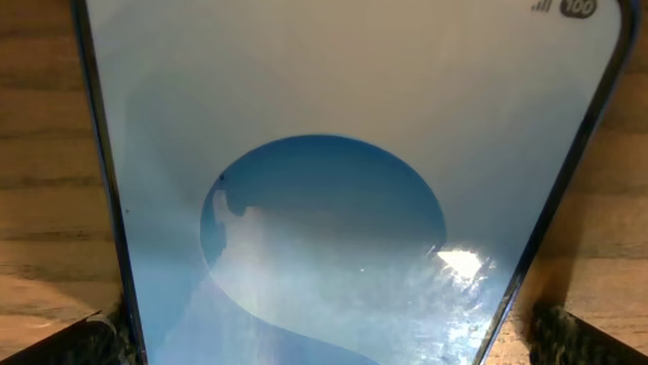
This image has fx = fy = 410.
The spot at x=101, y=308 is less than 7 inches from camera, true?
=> Yes.
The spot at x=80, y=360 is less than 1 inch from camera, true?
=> No.
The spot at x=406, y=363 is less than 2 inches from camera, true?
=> No.
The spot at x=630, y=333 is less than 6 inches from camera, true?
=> Yes.
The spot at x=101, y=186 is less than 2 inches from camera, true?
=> No.
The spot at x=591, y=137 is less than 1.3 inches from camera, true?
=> No.
